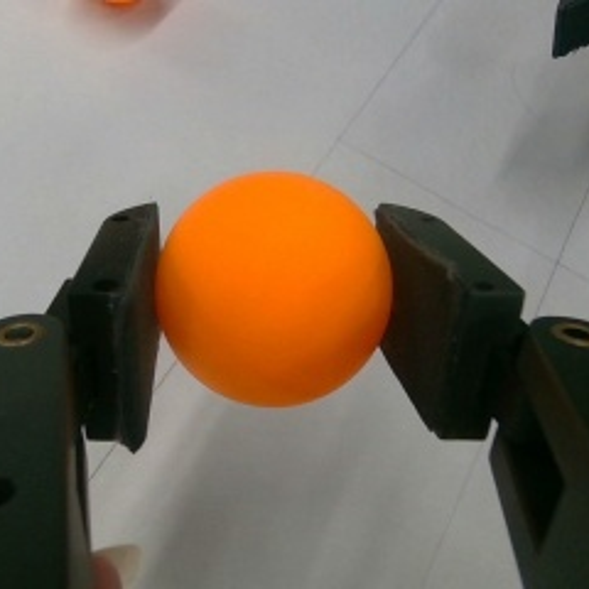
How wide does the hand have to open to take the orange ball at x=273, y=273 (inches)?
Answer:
1.6
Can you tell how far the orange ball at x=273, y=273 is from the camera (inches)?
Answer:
3.3
